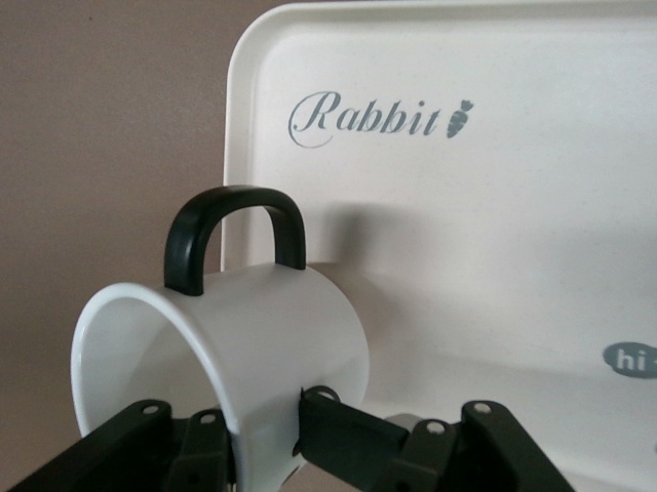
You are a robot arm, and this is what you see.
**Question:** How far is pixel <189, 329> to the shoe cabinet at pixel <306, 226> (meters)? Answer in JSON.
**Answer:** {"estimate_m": null}

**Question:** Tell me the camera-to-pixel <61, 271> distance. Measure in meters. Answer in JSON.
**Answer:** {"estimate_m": 0.271}

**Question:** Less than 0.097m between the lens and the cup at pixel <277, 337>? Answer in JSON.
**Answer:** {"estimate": false}

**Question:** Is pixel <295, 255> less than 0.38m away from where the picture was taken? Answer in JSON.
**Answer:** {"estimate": true}

